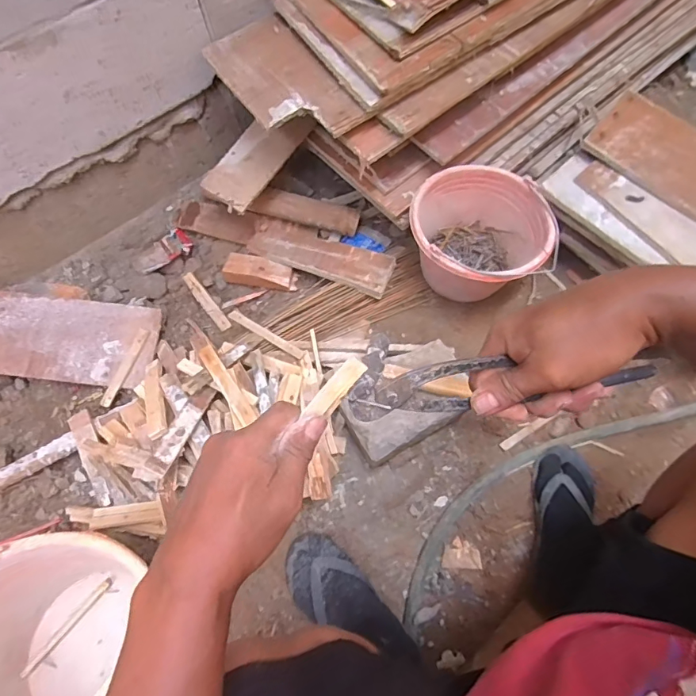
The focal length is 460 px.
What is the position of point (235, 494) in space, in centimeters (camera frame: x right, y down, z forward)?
(-6.5, 8.4, 26.3)

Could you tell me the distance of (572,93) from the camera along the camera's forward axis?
1013 mm

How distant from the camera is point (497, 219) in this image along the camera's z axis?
942mm

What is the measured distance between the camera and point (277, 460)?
286 millimetres

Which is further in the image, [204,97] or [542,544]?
[204,97]

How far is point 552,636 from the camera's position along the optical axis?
398 millimetres

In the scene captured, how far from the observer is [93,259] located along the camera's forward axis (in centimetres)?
100.3

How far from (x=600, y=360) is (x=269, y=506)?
219 millimetres

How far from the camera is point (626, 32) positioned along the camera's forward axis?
1.03 meters

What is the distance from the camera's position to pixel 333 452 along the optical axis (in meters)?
0.79

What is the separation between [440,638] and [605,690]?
465 mm

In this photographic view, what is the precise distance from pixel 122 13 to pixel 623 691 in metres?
1.05

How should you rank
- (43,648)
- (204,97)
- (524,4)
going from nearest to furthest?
(43,648)
(524,4)
(204,97)

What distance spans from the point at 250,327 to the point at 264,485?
626mm

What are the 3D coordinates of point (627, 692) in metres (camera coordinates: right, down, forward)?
(0.191, 0.235, 0.313)

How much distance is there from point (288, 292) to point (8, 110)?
0.55 meters

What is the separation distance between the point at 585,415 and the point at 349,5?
84.4 centimetres

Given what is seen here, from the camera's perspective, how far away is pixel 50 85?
2.435 feet

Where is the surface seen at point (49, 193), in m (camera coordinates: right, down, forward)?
(-0.576, -0.297, 0.884)

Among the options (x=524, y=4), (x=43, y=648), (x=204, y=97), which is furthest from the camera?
(x=204, y=97)

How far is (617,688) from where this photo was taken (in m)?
0.32

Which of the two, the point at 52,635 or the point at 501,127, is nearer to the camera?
the point at 52,635
